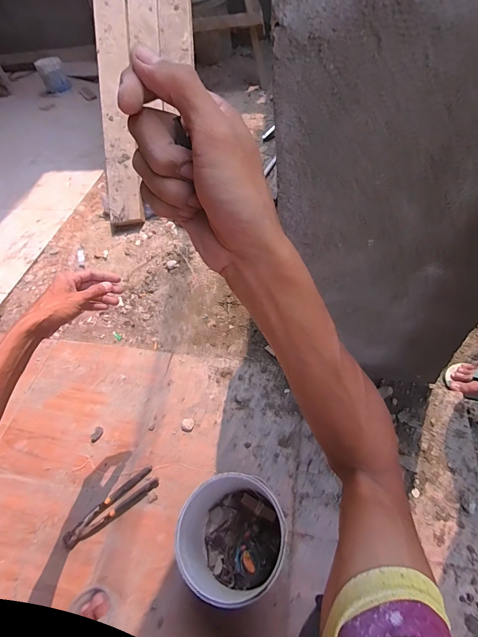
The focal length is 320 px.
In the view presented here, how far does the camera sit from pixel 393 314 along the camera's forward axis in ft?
2.169

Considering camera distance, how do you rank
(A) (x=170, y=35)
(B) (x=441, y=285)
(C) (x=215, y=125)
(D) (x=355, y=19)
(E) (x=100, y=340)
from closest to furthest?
(C) (x=215, y=125) < (D) (x=355, y=19) < (B) (x=441, y=285) < (E) (x=100, y=340) < (A) (x=170, y=35)

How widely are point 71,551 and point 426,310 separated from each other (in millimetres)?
903

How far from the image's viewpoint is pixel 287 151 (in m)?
0.431

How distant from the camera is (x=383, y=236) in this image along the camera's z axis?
1.684 feet

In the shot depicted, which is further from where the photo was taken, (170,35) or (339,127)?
(170,35)

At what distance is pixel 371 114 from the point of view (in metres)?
0.379

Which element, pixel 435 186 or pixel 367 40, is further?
pixel 435 186

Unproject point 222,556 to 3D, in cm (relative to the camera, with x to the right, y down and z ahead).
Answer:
(-3.4, 48.6, 66.0)

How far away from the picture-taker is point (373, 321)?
689mm

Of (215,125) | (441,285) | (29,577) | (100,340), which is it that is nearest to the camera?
(215,125)

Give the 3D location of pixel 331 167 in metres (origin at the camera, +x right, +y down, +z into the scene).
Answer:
(0.126, -0.205, 0.439)

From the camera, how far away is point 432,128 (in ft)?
1.253

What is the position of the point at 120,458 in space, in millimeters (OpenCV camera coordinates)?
(-300, 355, 820)

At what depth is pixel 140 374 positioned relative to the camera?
0.968 meters

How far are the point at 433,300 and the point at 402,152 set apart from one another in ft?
1.025

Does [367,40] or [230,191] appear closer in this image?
[230,191]

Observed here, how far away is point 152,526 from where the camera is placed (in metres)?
0.722

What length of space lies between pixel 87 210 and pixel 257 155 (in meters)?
1.479

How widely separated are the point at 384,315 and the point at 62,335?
3.195 ft

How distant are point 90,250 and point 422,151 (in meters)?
1.200

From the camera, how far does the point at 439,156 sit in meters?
0.404

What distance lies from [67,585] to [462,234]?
983 mm
